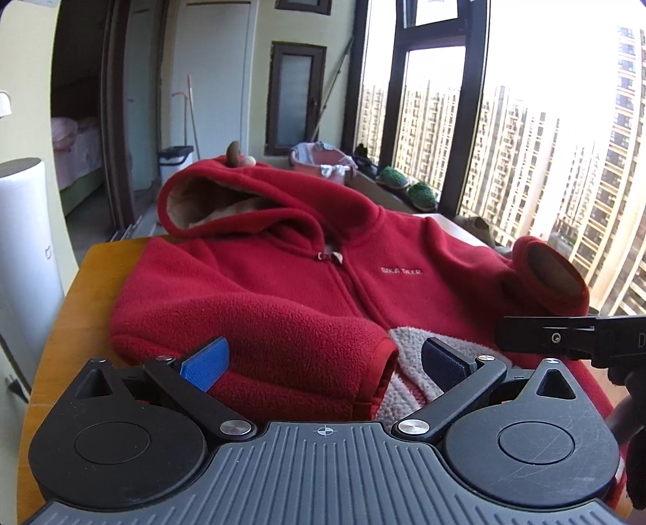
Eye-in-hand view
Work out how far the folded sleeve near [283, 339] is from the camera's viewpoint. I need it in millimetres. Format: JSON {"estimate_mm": 144}
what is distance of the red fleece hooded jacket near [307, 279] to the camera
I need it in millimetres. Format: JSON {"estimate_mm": 294}
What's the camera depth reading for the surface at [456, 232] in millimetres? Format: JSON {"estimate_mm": 485}
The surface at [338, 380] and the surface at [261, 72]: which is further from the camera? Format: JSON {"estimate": "surface at [261, 72]"}
